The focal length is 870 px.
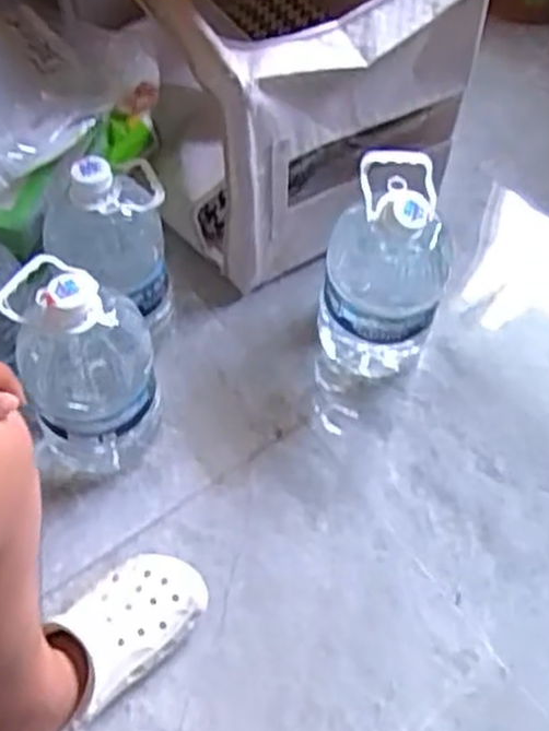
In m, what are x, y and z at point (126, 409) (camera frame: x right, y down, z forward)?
(-0.174, 0.048, 1.027)

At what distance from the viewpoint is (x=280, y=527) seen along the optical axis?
113.4cm

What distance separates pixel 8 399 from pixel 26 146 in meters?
0.438

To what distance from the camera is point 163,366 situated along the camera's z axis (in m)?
1.245

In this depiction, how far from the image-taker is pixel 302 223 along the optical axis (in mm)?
1254

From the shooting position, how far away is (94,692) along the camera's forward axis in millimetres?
957

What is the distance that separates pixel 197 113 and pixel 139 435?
0.529 meters

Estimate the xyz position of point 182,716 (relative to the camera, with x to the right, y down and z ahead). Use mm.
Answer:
(-104, 382, 1022)

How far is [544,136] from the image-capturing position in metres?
1.485

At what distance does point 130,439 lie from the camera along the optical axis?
1.176 m

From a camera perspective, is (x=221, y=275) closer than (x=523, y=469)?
No

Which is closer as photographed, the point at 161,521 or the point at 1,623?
the point at 1,623

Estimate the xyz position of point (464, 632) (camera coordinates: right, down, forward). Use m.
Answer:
(0.221, 0.306, 1.074)

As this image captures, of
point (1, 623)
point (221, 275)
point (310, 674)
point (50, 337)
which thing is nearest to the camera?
point (1, 623)

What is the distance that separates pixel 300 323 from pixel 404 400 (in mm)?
200

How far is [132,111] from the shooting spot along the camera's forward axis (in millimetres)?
1318

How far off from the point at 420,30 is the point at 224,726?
33.30 inches

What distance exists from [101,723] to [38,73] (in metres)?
0.772

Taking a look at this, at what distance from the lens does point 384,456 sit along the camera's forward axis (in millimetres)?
1178

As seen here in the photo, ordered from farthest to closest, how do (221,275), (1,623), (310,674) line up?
(221,275) > (310,674) > (1,623)

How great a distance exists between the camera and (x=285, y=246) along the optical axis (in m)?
1.276

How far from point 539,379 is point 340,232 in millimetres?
405

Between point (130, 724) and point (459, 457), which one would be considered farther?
point (459, 457)
